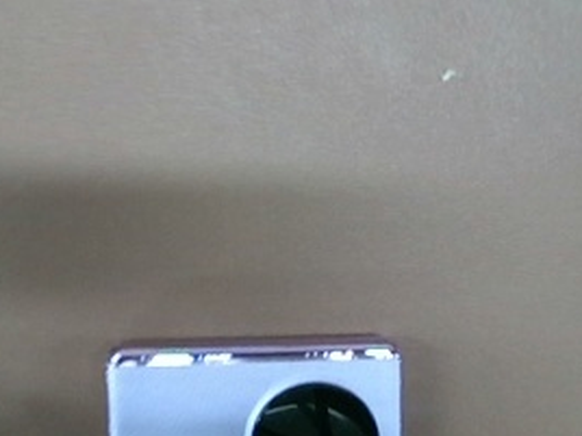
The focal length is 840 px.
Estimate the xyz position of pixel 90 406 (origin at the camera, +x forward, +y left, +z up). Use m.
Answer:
(0.223, 0.054, -0.050)

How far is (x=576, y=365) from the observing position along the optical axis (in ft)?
0.765

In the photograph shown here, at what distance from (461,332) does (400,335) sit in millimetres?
16

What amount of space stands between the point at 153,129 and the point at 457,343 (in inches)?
3.89

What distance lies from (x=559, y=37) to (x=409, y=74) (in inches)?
1.58

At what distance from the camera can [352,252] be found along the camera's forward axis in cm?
22.4

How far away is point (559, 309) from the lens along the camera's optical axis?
23.1 centimetres

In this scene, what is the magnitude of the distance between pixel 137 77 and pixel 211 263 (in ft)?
0.171

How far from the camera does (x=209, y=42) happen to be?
8.38 inches

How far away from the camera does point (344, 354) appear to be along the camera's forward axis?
0.216m

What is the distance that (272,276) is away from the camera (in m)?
0.223

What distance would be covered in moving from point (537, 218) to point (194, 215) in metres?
0.090

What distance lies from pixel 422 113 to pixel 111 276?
0.091 meters

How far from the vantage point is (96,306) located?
0.219 m

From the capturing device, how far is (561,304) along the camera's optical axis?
231 mm

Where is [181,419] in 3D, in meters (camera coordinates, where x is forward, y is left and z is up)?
(0.212, 0.028, -0.050)

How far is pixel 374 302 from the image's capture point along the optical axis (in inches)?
8.91

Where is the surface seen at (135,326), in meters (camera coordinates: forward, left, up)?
(0.221, 0.041, -0.029)
